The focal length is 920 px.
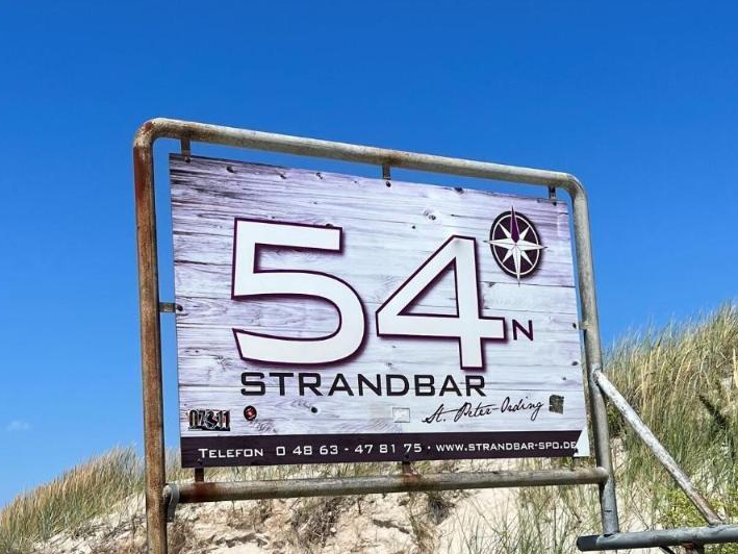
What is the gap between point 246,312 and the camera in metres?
4.44

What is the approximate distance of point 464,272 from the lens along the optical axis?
511 cm

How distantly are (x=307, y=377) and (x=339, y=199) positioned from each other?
38.6 inches

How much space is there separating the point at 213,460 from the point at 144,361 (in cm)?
56

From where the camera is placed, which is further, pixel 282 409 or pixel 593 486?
pixel 593 486

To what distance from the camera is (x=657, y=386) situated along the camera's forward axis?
853cm

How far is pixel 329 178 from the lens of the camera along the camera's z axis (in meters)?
4.86

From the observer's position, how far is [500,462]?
357 inches

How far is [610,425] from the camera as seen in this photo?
869 centimetres

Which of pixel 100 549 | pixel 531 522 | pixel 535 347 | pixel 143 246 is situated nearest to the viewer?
pixel 143 246

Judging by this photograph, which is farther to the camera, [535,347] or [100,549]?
[100,549]

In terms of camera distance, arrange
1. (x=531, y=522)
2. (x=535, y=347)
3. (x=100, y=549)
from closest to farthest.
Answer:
(x=535, y=347), (x=531, y=522), (x=100, y=549)

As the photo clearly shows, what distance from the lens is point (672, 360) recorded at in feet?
30.1

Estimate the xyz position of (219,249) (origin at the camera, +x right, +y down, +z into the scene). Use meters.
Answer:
(-0.72, -0.13, 4.47)

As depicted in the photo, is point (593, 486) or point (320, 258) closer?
point (320, 258)

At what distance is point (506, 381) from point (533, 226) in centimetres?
96

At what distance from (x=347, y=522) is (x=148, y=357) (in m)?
5.06

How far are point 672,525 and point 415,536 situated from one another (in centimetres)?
264

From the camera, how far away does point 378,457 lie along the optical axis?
15.0 ft

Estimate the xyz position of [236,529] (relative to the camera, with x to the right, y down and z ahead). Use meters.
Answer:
(-1.40, 2.67, 9.57)

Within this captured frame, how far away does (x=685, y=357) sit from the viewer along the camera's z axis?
29.7 feet

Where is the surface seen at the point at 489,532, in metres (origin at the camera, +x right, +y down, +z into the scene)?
(1.00, 2.11, 7.49)

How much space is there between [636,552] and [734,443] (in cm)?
137
